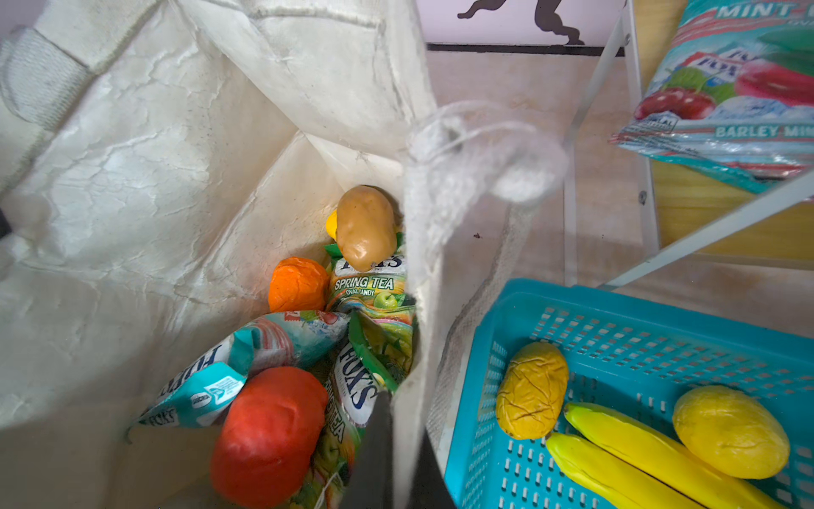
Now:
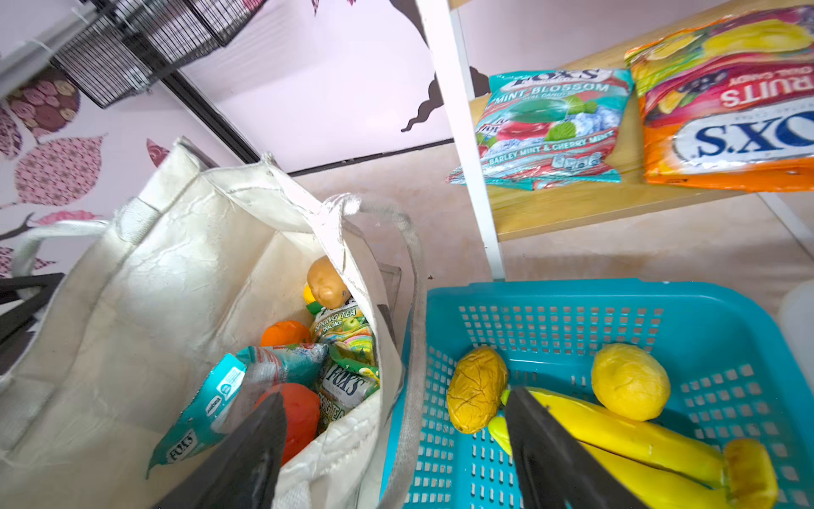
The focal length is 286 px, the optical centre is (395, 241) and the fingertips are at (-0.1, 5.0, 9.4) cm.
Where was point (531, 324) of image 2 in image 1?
[622, 343]
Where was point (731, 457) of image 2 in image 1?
out of view
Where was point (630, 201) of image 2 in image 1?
out of view
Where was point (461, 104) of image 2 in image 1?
out of view
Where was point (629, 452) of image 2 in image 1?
[711, 504]
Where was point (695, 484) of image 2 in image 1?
out of view
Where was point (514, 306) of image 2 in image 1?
[610, 322]
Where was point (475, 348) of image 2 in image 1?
[535, 344]
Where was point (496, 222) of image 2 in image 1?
[664, 231]
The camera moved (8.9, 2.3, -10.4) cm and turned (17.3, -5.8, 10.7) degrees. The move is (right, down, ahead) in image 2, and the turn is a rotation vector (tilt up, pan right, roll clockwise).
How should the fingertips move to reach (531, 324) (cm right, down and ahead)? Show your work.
Same point in image 1: (622, 343)
Lens distortion: small
With the camera's turn undone = (622, 343) rotated by (-17.3, 5.8, -10.7) degrees = (746, 410)
Parallax in x = 746 - 531 = 215 px
Pixels from centre = 746 - 395 = 351 px
Depth = (focal length * move right - pixels from centre * move ahead) / parallax = (286 * 8.9 - 351 * (-10.4)) / 215 = (2545.4 - (-3650.4)) / 215 = 6195.8 / 215 = 28.8 cm
Right of the camera ≈ 13.7 cm
Down from the camera ≈ 7.8 cm
Offset = (right, down, depth) - fingertips = (13.7, 7.8, 28.8) - (-0.1, 5.0, 9.4) = (13.8, 2.8, 19.4) cm
Between the fingers? no
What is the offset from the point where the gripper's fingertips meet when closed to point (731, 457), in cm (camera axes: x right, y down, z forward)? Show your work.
Same point in image 1: out of view, so can't triangulate
Depth by eye ≈ 16.7 cm
Right of the camera ≈ 19.6 cm
Down from the camera ≈ 11.8 cm
Offset = (right, down, depth) - fingertips = (19.6, 11.8, 16.7) - (-0.1, 5.0, 9.4) = (19.7, 6.8, 7.3) cm
Between the fingers? no
